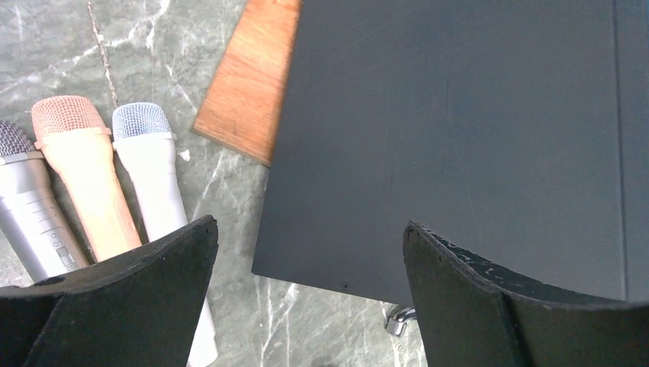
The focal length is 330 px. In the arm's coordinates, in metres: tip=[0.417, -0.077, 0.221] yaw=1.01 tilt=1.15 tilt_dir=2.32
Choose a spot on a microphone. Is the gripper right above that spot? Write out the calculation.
Microphone: pixel (145, 145)
Where the gripper would land: (211, 236)
Error right in the image ≈ -0.068 m
Error up in the image ≈ 0.068 m
Image right, in the arm's axes = (cos(yaw), sin(yaw)) = (cos(1.01), sin(1.01)) = (0.532, 0.847)
Image up, in the arm's axes = (-sin(yaw), cos(yaw)) = (-0.847, 0.532)
Move = error right * image right + error up * image up = -0.068 * (0.532, 0.847) + 0.068 * (-0.847, 0.532) = (-0.094, -0.021) m
Target = tip + move = (0.417, -0.077) + (-0.094, -0.021) = (0.323, -0.098) m
Distance to move = sqrt((-0.094)^2 + (-0.021)^2) = 0.096 m
Lined up (within 0.02 m)? 0.096 >= 0.02, so no
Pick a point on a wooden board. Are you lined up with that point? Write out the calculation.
Wooden board: pixel (237, 118)
Where the gripper would land: (211, 236)
Error right in the image ≈ 0.013 m
Error up in the image ≈ 0.120 m
Image right, in the arm's axes = (cos(yaw), sin(yaw)) = (cos(1.01), sin(1.01)) = (0.532, 0.847)
Image up, in the arm's axes = (-sin(yaw), cos(yaw)) = (-0.847, 0.532)
Move = error right * image right + error up * image up = 0.013 * (0.532, 0.847) + 0.120 * (-0.847, 0.532) = (-0.095, 0.075) m
Target = tip + move = (0.417, -0.077) + (-0.095, 0.075) = (0.322, -0.002) m
Distance to move = sqrt((-0.095)^2 + 0.075^2) = 0.121 m
Lined up (within 0.02 m)? 0.121 >= 0.02, so no
